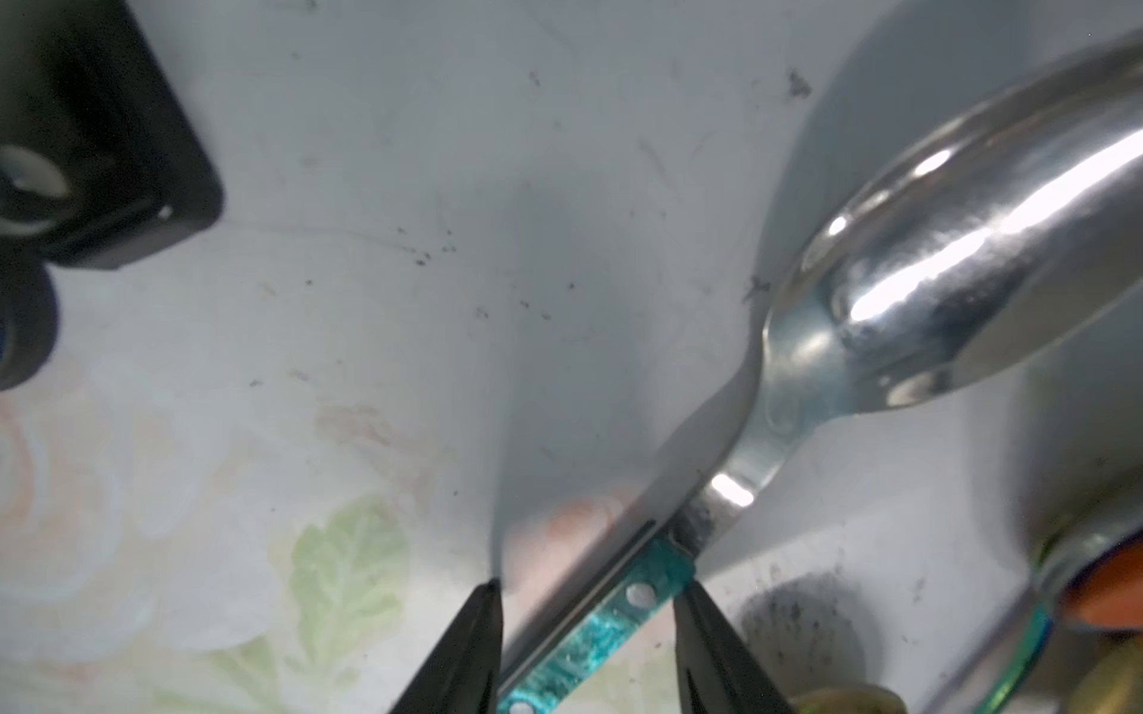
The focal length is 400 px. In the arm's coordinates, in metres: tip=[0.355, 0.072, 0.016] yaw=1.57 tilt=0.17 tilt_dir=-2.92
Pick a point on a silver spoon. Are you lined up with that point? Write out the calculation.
Silver spoon: at (986, 244)
Going straight down, the gripper lands at: (575, 592)
Gap right in the picture ≈ 0.065 m
Gap up in the picture ≈ 0.075 m
Picture right, in the arm's axes = (cos(yaw), sin(yaw)) = (cos(1.57), sin(1.57)) = (0.001, 1.000)
Picture up, in the arm's axes = (-sin(yaw), cos(yaw)) = (-1.000, 0.001)
Move = gap right · picture right + gap up · picture up = 0.065 · (0.001, 1.000) + 0.075 · (-1.000, 0.001) = (-0.075, 0.065) m
New position = tip + move = (0.355, 0.072) + (-0.075, 0.065) = (0.280, 0.137) m
Distance to move = √((-0.075)² + 0.065²) = 0.099 m
Lined up (within 0.02 m)? 0.099 ≥ 0.02, so no
